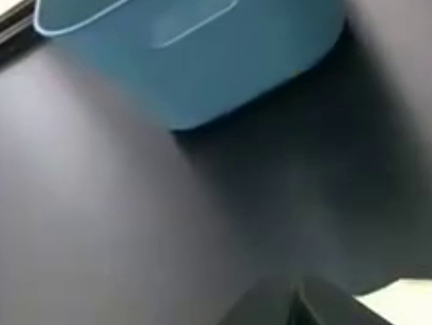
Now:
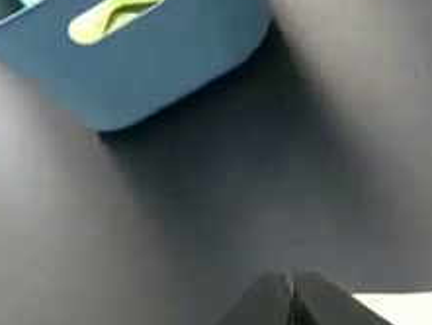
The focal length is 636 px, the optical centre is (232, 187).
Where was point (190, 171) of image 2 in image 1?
[258, 167]
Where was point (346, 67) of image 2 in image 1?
[415, 63]
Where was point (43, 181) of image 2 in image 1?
[116, 180]
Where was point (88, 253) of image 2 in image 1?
[160, 248]
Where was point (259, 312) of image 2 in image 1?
on the gripper
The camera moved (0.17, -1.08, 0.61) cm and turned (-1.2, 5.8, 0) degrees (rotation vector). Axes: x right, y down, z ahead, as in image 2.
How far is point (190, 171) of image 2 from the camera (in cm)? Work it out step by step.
Match in image 1: (258, 167)
Lens distortion: small
Corrected for the turn = (258, 167) rotated by (1.2, -5.8, 0) degrees = (194, 154)
Disparity in y = 154 − 171 = -17 px
Pixels from centre = 154 − 187 = -33 px
Depth = (focal length × move down − pixels from centre × move ahead) ÷ disparity = (636 × (-1.08) − (-33) × 0.61) ÷ (-17) = (-686.88 − (-20.13)) ÷ (-17) = -666.75 ÷ (-17) = 39.2 cm
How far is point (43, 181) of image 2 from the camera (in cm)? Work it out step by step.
Match in image 1: (116, 180)
Lens distortion: small
Corrected for the turn = (116, 180) rotated by (1.2, -5.8, 0) degrees = (48, 166)
Disparity in y = 166 − 181 = -15 px
Pixels from centre = 166 − 187 = -21 px
Depth = (focal length × move down − pixels from centre × move ahead) ÷ disparity = (636 × (-1.08) − (-21) × 0.61) ÷ (-15) = (-686.88 − (-12.81)) ÷ (-15) = -674.07 ÷ (-15) = 44.9 cm
